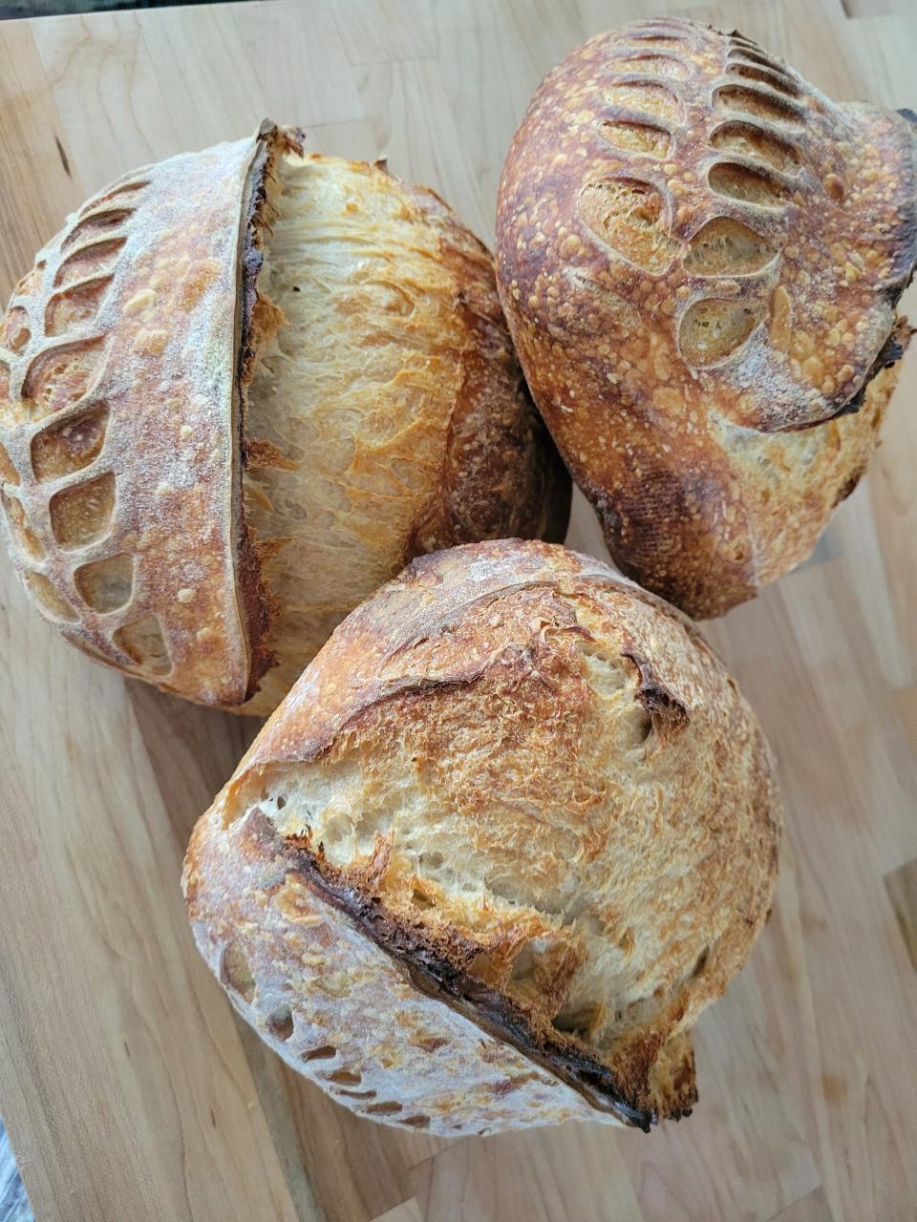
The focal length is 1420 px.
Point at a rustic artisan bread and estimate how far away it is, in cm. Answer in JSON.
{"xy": [492, 848], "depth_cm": 46.8}
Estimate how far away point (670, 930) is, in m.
0.493
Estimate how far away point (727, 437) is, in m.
0.523
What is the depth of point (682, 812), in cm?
49.1
